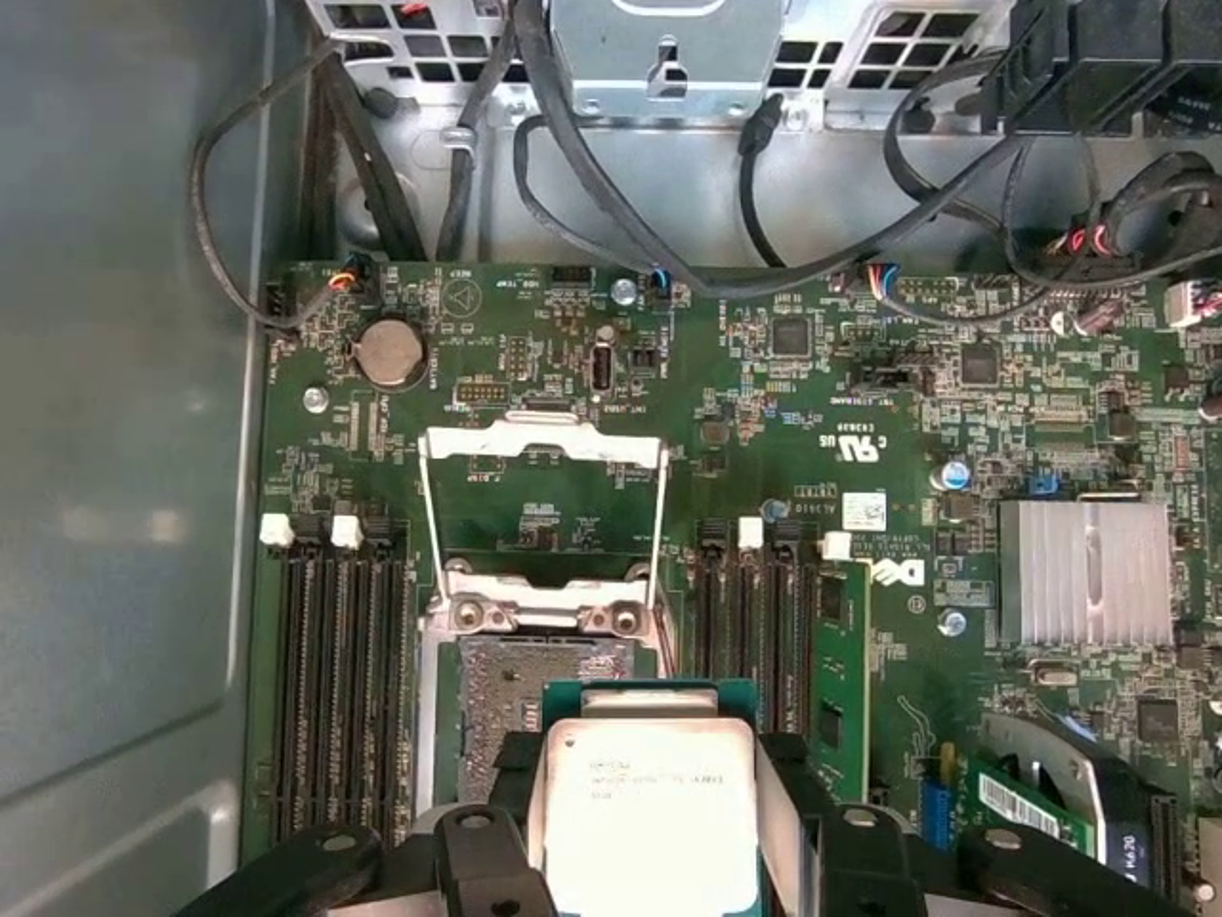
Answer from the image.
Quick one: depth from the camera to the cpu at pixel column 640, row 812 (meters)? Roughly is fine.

0.15

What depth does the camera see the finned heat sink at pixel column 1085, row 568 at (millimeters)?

215

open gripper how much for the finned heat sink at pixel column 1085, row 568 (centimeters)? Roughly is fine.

5

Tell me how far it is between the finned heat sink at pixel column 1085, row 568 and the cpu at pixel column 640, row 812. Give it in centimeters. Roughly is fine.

15

